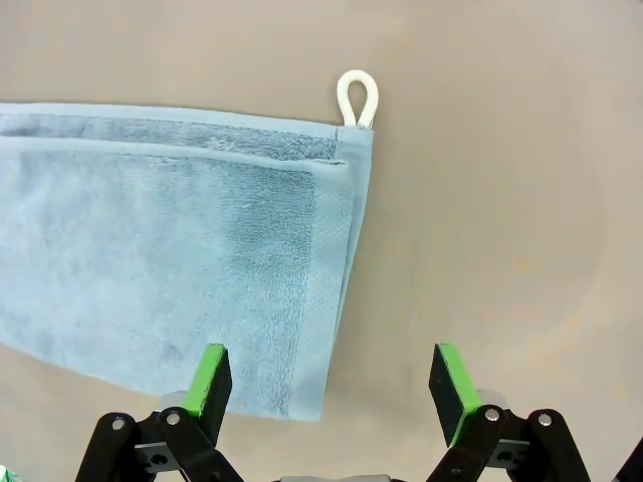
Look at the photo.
Report the depth value at the pale grey-blue towel at x=171, y=252.
From where the picture was taken, the pale grey-blue towel at x=171, y=252 is about 7.7in away.
The pale grey-blue towel at x=171, y=252 is how far from the spot at pixel x=456, y=135?
The distance from the spot at pixel x=456, y=135 to the pale grey-blue towel at x=171, y=252 is 6.8in.
Give me the depth of the spot at pixel x=273, y=273.
Seen from the camera, the spot at pixel x=273, y=273 lies at a depth of 7.9in.
Find the depth of the spot at pixel x=75, y=62.
The estimated depth of the spot at pixel x=75, y=62 from the camera is 6.4in.
Need depth of the spot at pixel x=456, y=135 from the camera.
The estimated depth of the spot at pixel x=456, y=135 from the camera is 7.3in.
From where this photo was taken, how far away is the spot at pixel x=410, y=197?
From the viewpoint of this photo, the spot at pixel x=410, y=197 is 7.6in away.
Find the distance between the spot at pixel x=288, y=327 and the camera.
The z-distance from the camera to the spot at pixel x=288, y=327 is 8.3in.
What's the depth to the spot at pixel x=234, y=181?
Seen from the camera, the spot at pixel x=234, y=181 lies at a depth of 7.3in.
